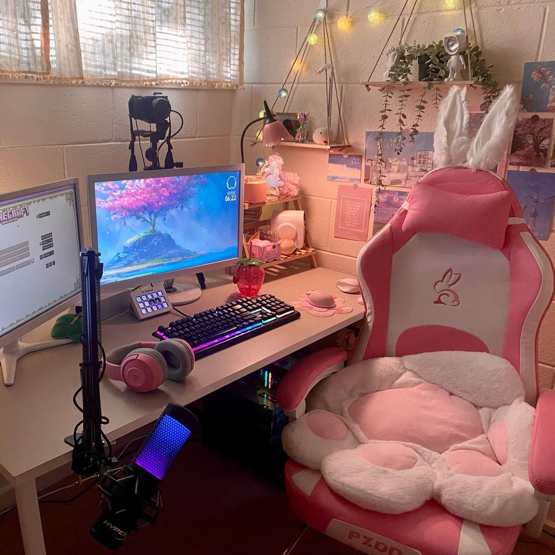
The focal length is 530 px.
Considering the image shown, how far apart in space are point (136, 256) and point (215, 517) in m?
0.92

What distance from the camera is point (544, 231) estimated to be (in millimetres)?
1636

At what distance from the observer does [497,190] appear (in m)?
1.45

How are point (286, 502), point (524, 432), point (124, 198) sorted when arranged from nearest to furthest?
point (524, 432) < point (124, 198) < point (286, 502)

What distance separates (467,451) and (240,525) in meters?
0.83

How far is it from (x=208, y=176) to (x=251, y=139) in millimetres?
598

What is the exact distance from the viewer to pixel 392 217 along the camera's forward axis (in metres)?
1.74

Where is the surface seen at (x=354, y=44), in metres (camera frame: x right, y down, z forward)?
(0.28, -0.84, 1.89)

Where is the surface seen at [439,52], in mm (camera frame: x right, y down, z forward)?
(499, -695, 1619)

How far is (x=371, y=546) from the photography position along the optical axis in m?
1.18

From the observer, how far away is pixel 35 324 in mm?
1315

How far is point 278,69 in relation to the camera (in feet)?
6.92

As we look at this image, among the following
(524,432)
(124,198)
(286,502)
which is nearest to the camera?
(524,432)

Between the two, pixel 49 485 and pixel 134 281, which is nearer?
pixel 134 281

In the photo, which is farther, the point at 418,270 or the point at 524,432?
the point at 418,270

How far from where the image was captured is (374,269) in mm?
1573

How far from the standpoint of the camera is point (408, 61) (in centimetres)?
167

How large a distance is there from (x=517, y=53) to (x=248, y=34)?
1.08 m

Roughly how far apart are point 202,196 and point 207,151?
1.82ft

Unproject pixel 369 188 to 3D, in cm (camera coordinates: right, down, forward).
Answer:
(35, -34, 198)

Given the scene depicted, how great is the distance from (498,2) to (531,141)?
430 millimetres

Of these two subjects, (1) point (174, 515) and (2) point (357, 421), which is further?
(1) point (174, 515)

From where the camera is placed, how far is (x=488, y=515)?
44.6 inches
